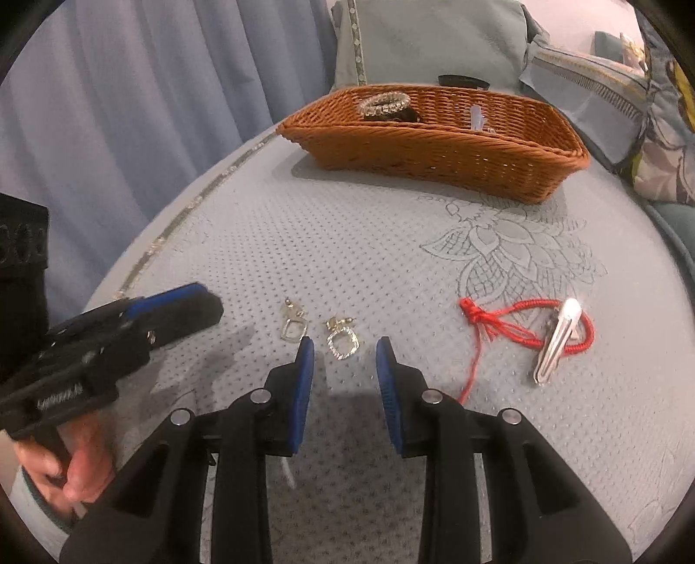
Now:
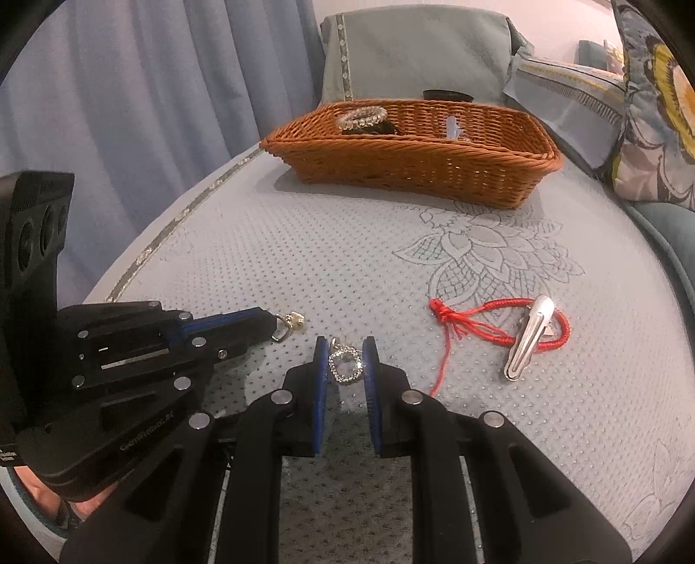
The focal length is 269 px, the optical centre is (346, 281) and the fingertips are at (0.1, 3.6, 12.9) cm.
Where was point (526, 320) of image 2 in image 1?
[555, 323]
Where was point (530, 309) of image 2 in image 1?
[558, 312]
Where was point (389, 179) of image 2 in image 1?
[413, 168]
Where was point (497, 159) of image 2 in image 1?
[526, 154]
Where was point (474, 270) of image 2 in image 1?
[503, 268]
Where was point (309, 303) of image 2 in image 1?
[334, 298]
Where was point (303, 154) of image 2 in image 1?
[323, 140]
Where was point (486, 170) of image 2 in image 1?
[514, 164]
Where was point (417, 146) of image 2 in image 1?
[444, 136]
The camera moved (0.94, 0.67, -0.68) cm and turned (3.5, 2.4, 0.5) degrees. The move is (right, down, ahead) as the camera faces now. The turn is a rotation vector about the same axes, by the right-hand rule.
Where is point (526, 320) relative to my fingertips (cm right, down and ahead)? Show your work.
In image 1: (555, 323)
Lens distortion: too large to triangulate
Depth ≈ 11.8 cm
Right of the camera ≈ 9.6 cm
Down from the camera ≈ 2.1 cm
From the fingertips = (right, down, depth) - fingertips = (9.6, 2.1, 11.8) - (0.1, 3.6, 12.9) = (9.5, -1.5, -1.1) cm
Between the fingers? no
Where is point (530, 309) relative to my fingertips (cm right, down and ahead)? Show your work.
In image 1: (558, 312)
Lens distortion: large, but it has little effect on this depth
Corrected for the turn = (558, 312) rotated by (-3.5, -2.4, -0.5) degrees = (542, 326)
Disparity in y = 326 - 309 = 17 px
Pixels from centre = 326 - 281 = 45 px
Depth = (focal length · move down - pixels from centre · move ahead) / disparity = (269 · 0.67 - 45 · (-0.68)) / 17 = (180.23 - (-30.6)) / 17 = 210.83 / 17 = 12.4 cm
Right of the camera ≈ 10.3 cm
Down from the camera ≈ 1.6 cm
From the fingertips = (right, down, depth) - fingertips = (10.3, 1.6, 12.4) - (0.1, 3.6, 12.9) = (10.2, -2.0, -0.5) cm
Between the fingers? no
